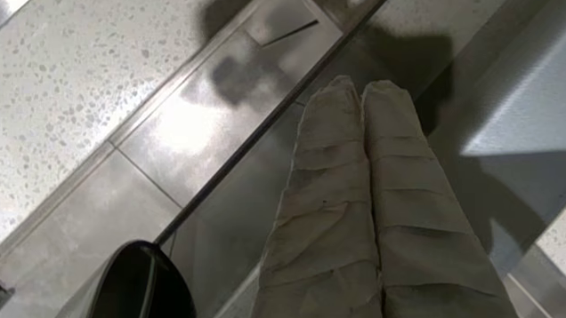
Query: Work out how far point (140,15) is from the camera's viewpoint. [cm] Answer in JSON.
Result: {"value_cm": 39.8}
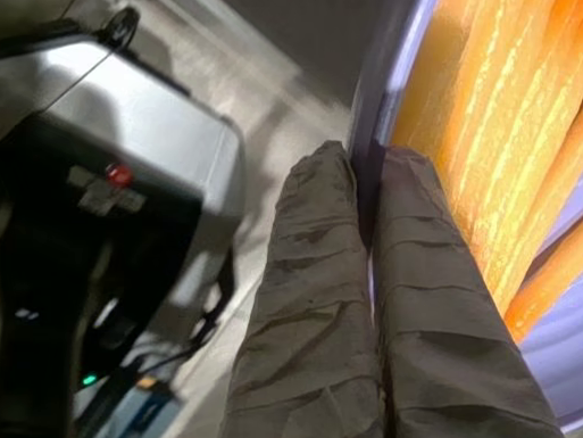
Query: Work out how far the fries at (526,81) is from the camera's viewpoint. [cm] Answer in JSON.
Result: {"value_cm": 14.7}
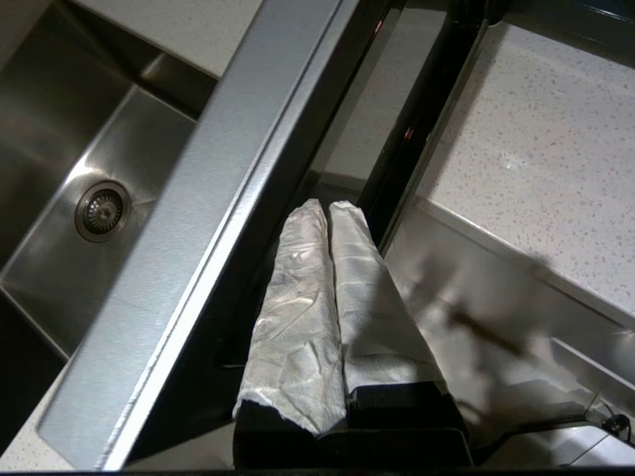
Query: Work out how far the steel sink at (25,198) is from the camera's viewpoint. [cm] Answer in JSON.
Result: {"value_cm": 76.3}
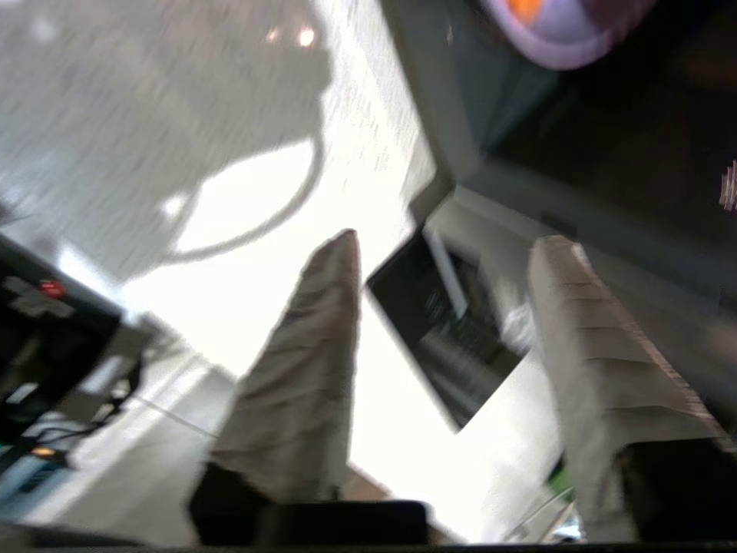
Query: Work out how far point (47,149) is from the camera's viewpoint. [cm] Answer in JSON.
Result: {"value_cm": 20.8}
